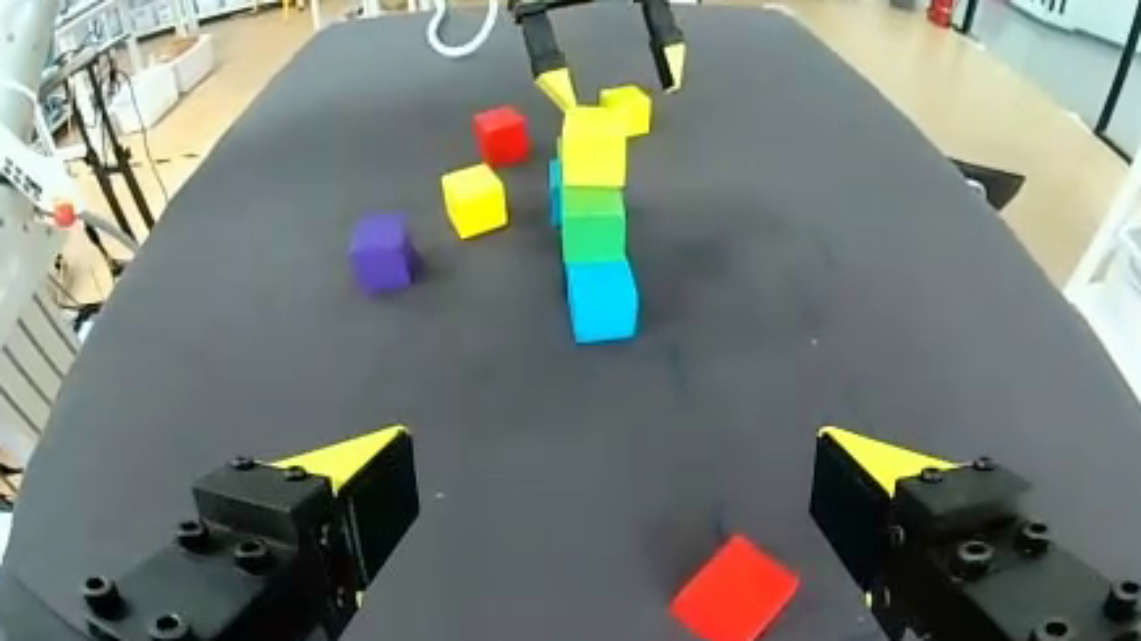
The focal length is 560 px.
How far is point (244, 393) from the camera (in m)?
0.224
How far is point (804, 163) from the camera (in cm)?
41.8
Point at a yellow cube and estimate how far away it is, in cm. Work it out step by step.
Location: (474, 194)
Edge pixels: (465, 167), (486, 232)
Apparent size = √((486 - 465)² + (232 - 167)²) = 68 px
True size ≈ 4.2 cm
Distance = focal length · true size / apparent size = 560 · 4.2 / 68 = 34.6 cm
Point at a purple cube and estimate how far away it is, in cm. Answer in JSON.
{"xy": [383, 247], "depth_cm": 27.2}
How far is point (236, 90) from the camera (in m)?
2.327
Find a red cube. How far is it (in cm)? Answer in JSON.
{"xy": [503, 132], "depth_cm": 38.0}
